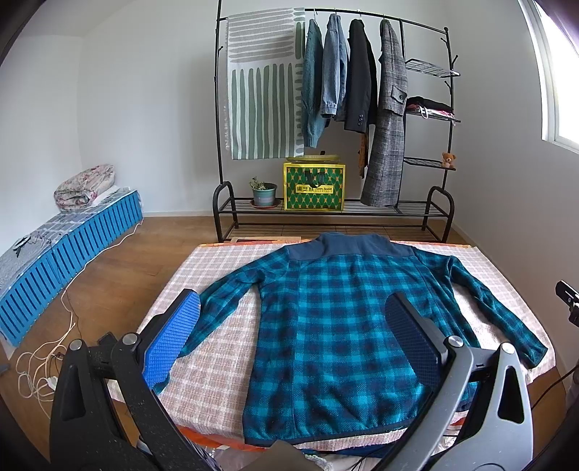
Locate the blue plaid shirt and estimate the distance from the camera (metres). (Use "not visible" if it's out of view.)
337,319, 0.47 m
